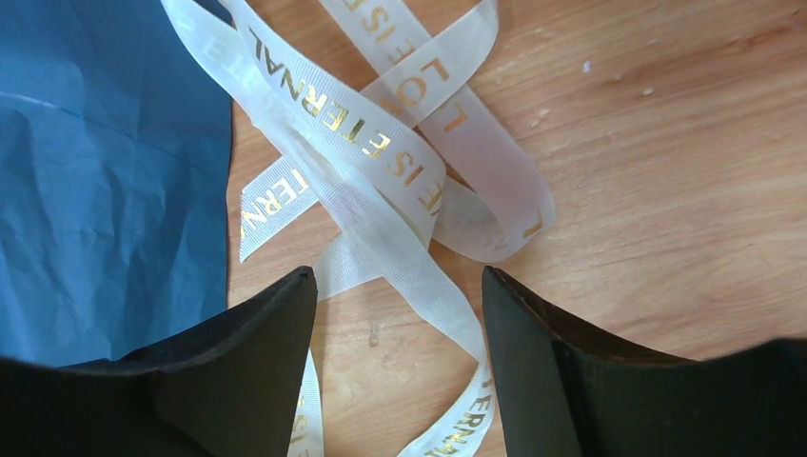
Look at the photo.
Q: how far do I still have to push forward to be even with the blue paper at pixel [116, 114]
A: 2.0 inches
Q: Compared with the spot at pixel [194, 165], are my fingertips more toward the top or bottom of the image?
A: Bottom
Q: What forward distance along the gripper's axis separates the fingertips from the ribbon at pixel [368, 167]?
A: 1.4 inches
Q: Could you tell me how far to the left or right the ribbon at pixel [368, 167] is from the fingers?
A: Left: 0.2 inches
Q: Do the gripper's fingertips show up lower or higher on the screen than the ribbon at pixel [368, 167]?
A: Lower
